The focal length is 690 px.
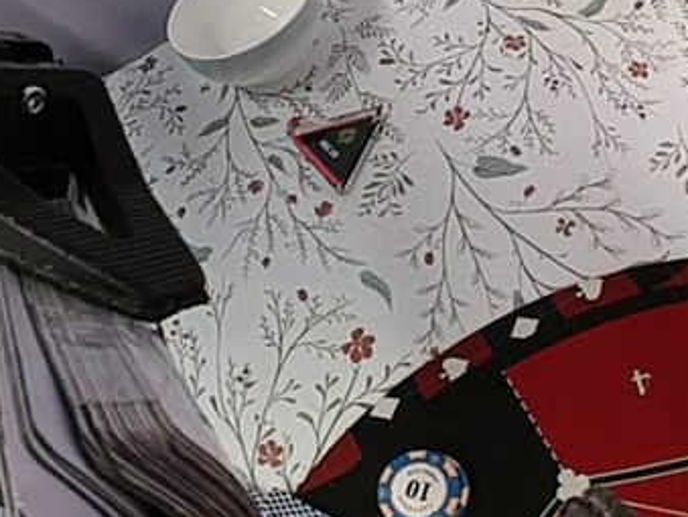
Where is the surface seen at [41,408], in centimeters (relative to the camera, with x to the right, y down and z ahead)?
(-3.5, 1.8, 7.4)

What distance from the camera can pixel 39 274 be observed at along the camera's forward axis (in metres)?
0.10

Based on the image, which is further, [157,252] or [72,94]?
[72,94]

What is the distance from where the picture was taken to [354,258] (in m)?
0.41

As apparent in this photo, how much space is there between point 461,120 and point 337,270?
0.13m

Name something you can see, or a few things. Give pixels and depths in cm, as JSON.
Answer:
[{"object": "white bowl", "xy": [248, 15], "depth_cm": 50.2}, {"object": "deck", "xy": [108, 489], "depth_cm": 7.1}]

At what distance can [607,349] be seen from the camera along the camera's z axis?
1.097 feet

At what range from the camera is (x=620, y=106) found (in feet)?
1.32

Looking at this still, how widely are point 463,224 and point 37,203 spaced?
0.32 meters

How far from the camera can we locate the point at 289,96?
19.60 inches

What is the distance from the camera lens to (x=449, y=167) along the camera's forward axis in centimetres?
42.2

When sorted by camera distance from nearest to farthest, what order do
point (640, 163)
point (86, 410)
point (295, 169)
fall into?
point (86, 410)
point (640, 163)
point (295, 169)

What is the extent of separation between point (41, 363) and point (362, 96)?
0.41 m

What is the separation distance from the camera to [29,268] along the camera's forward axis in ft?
0.34

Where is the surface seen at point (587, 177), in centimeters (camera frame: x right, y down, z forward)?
(14.3, -4.5, 38.8)

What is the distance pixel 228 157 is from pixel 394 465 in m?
0.26

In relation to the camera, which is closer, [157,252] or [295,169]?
[157,252]

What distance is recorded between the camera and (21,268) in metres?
0.10
